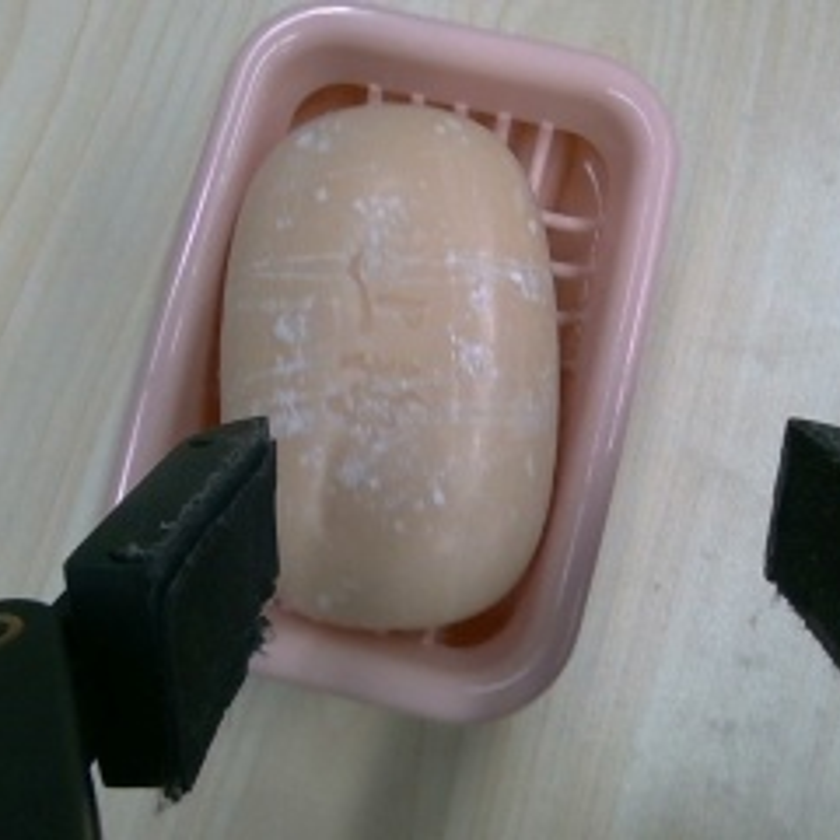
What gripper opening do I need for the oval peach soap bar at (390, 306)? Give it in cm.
6 centimeters
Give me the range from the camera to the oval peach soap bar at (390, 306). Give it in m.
0.12 meters
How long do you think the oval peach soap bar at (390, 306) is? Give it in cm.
9 centimeters
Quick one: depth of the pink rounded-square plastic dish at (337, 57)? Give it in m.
0.14 meters
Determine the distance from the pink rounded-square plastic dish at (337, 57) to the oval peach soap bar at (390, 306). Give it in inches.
2 inches
